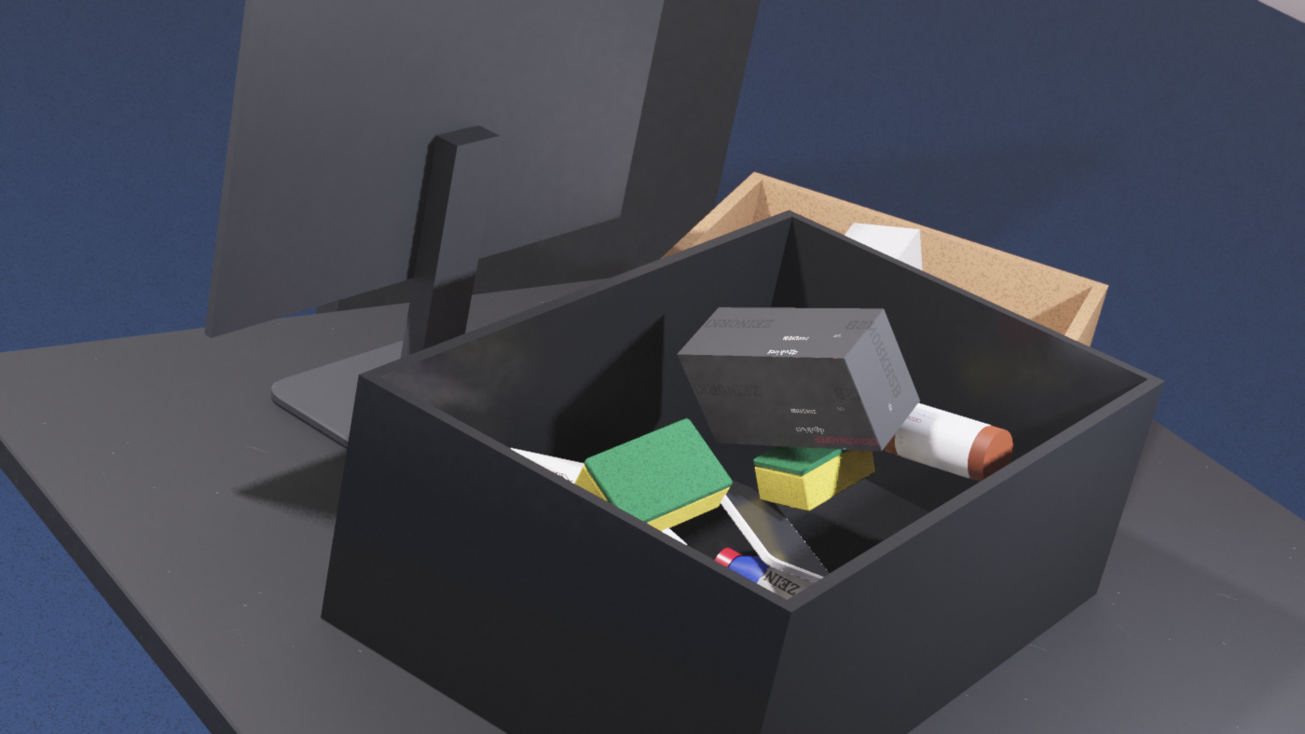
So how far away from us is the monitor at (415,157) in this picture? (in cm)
212 centimeters
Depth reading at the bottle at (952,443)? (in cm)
204 centimeters
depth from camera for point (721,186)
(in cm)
513 centimeters
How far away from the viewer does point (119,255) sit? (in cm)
429 centimeters
